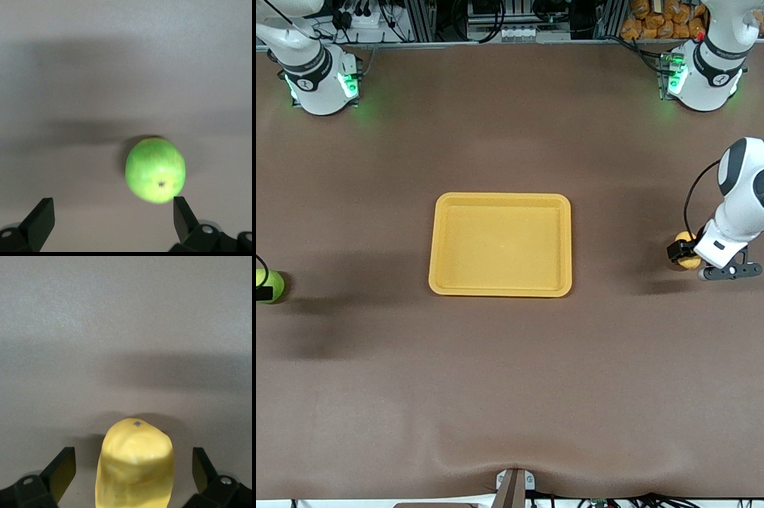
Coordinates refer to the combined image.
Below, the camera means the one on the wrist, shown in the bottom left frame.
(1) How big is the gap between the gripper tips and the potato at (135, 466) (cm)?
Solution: 3.2
